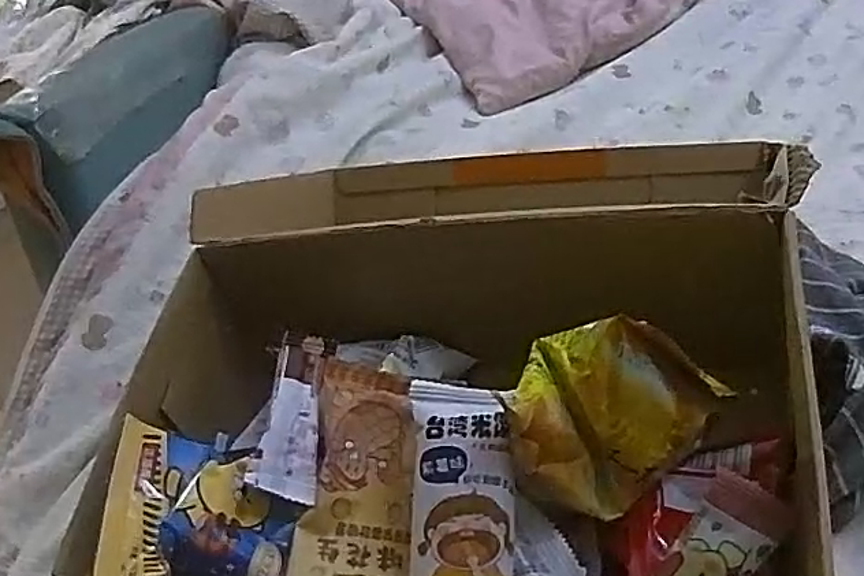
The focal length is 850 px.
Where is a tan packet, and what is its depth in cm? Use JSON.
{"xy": [350, 500], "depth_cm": 30.9}
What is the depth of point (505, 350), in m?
0.420
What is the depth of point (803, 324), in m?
0.292
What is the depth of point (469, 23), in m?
0.946
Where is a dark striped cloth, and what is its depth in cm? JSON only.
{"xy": [856, 390], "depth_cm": 34.6}
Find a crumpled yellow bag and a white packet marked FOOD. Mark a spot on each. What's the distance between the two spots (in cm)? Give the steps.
Crumpled yellow bag: pixel (610, 404), depth ≈ 29.4 cm
White packet marked FOOD: pixel (466, 513), depth ≈ 28.9 cm
Offset in the image plane ≈ 6.3 cm
Depth offset = 29.4 - 28.9 = 0.5 cm
Total distance = √(offset in the image plane² + depth offset²) = √(6.3² + 0.5²) = 6.3 cm
